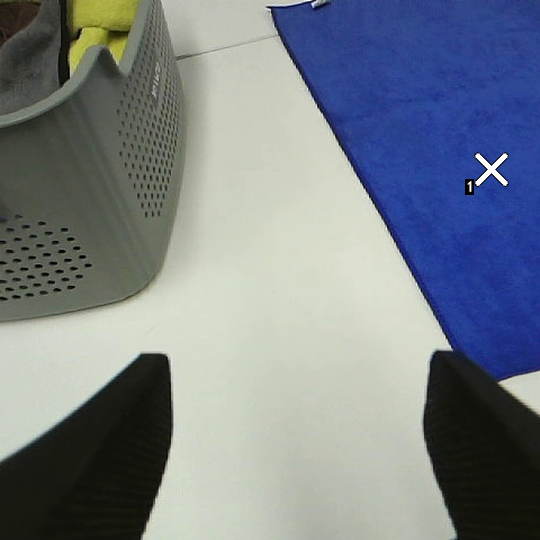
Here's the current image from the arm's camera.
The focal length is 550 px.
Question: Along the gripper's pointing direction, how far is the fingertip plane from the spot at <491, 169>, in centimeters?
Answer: About 40.1 cm.

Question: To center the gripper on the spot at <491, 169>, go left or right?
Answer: Right, judging by the image.

